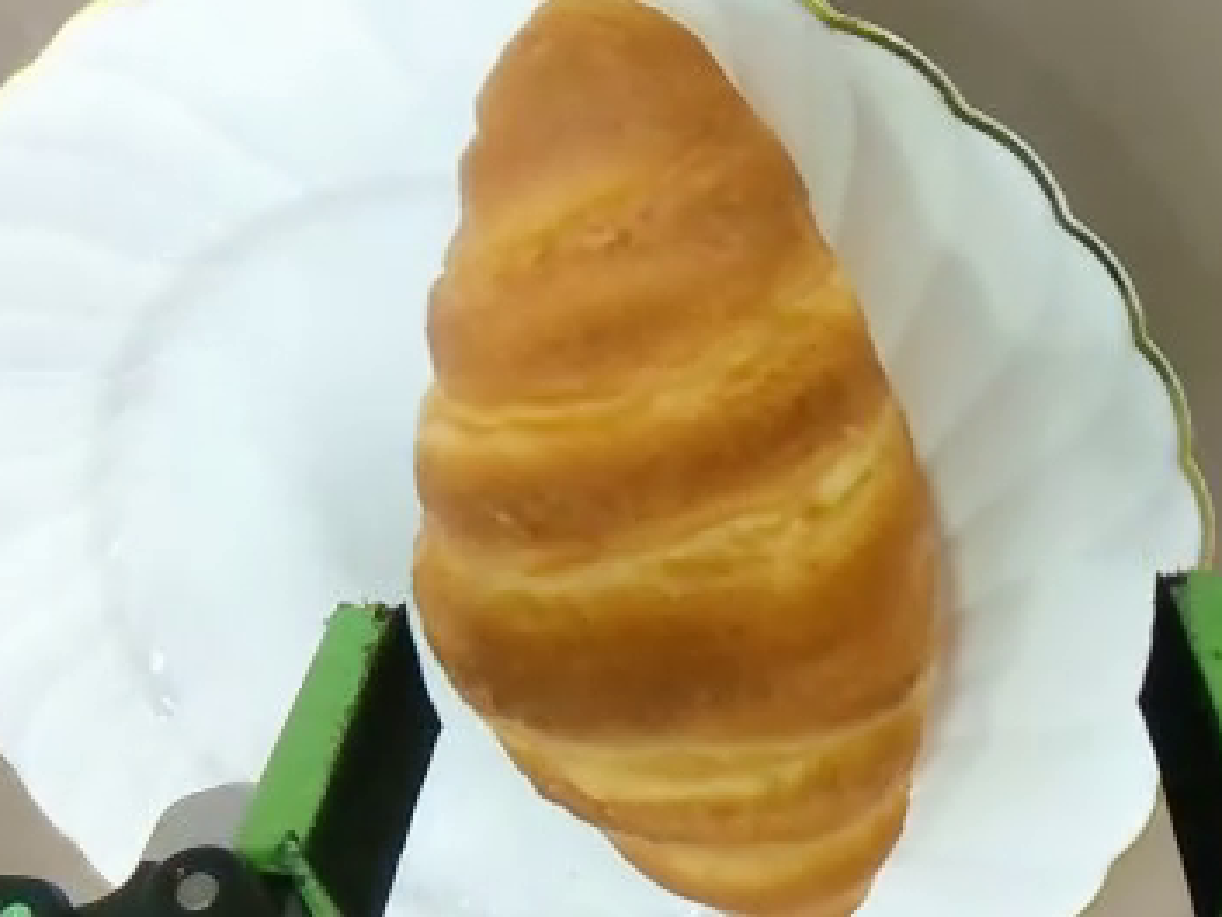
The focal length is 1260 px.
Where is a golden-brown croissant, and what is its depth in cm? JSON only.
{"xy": [671, 470], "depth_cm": 13.9}
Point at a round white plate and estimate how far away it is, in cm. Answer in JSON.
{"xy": [126, 359], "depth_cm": 18.5}
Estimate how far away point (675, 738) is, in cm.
14.5
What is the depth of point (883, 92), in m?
0.15
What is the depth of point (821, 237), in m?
0.15
